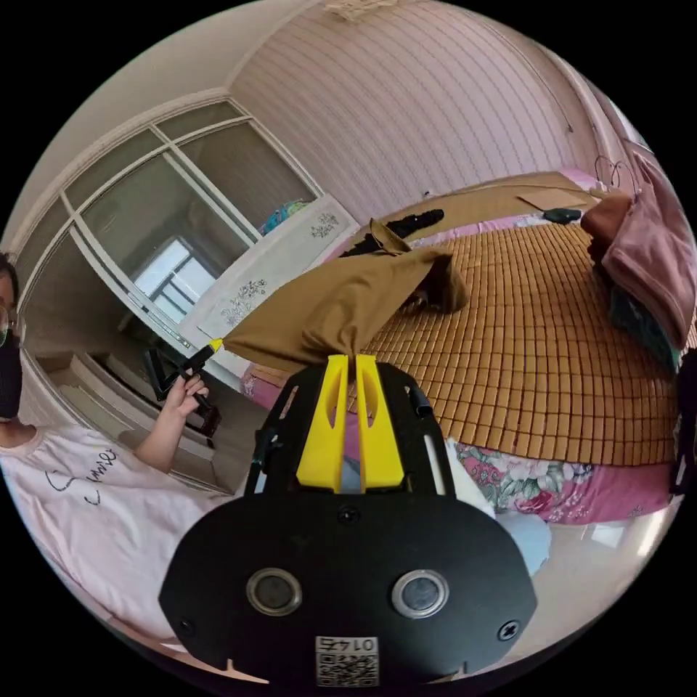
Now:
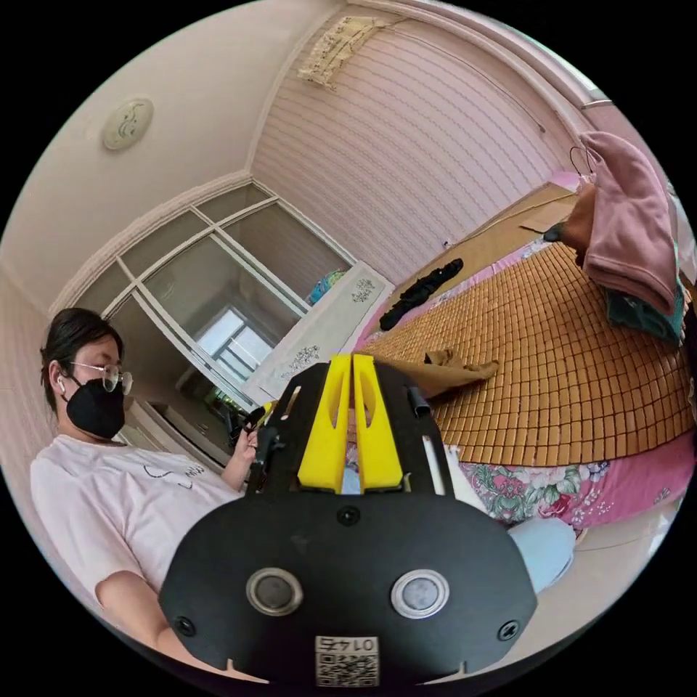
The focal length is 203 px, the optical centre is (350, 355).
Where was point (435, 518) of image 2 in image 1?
on the gripper
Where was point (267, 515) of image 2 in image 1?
on the gripper
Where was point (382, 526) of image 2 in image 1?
on the gripper
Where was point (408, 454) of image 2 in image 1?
on the gripper
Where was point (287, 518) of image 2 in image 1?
on the gripper
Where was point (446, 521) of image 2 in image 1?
on the gripper
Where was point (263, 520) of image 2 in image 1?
on the gripper
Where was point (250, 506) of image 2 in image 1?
on the gripper
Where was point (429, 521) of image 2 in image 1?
on the gripper
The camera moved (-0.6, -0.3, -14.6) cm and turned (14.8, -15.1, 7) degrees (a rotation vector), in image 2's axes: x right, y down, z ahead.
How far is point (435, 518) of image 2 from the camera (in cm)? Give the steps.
Same point in image 1: it moves with the camera, so can't triangulate
Depth: about 4.1 cm
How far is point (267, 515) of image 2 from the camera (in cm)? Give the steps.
Same point in image 1: it moves with the camera, so can't triangulate
Depth: about 4.2 cm
